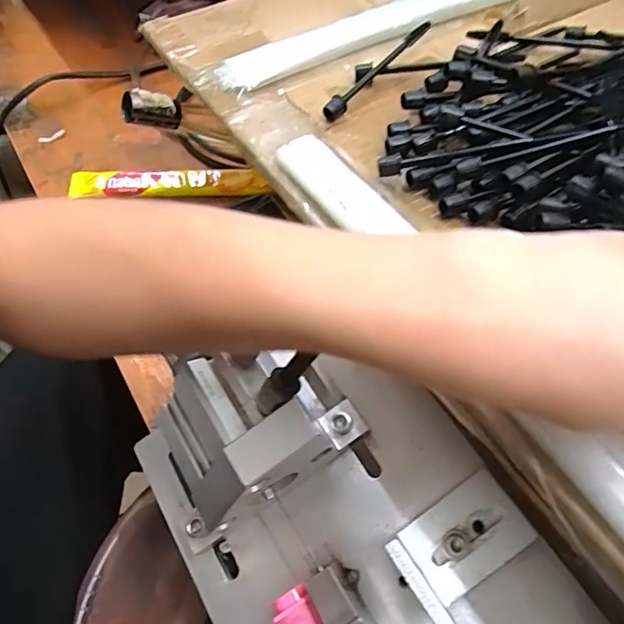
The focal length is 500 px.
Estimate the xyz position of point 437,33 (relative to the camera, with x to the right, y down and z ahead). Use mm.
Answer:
(87, -193, 346)

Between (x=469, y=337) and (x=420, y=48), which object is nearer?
(x=469, y=337)

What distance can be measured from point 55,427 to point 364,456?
320mm

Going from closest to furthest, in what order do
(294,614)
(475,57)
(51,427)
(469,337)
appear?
(469,337) < (294,614) < (475,57) < (51,427)

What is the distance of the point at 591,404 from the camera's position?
0.122 meters

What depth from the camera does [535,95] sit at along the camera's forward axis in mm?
266

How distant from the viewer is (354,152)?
27.2 cm

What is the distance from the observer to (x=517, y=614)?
0.744 ft

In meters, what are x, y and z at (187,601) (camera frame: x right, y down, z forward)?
(-0.130, 0.300, 0.520)

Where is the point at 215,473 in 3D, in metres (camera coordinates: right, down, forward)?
(-0.043, 0.072, 0.223)

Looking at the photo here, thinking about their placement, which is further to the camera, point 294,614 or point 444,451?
point 444,451

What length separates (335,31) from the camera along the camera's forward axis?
0.319 m

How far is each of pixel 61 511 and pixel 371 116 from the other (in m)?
0.430

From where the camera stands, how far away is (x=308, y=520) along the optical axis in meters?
0.261

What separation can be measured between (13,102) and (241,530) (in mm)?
454

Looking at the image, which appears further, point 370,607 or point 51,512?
point 51,512

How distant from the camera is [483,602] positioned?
231mm

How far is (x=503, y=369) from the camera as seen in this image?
0.122m

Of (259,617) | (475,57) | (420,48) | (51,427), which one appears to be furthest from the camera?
(51,427)

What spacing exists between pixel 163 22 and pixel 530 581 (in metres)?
0.402

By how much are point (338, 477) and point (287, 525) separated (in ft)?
0.118

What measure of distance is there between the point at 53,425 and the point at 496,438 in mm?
403

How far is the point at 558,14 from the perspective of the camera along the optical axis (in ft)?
1.093
